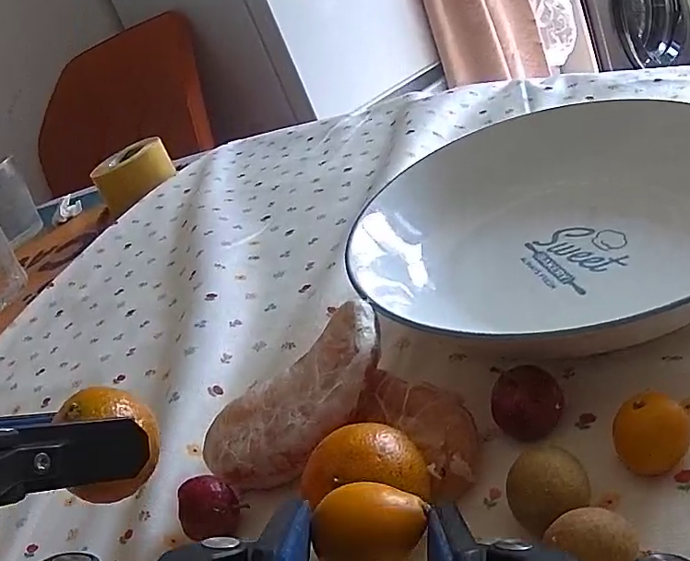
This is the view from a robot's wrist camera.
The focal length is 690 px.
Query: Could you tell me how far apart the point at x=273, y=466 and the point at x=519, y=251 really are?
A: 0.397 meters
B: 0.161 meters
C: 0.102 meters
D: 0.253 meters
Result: B
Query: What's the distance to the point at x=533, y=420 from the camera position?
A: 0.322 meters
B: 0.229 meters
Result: B
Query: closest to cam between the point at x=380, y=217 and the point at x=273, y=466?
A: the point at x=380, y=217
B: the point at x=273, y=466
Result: B
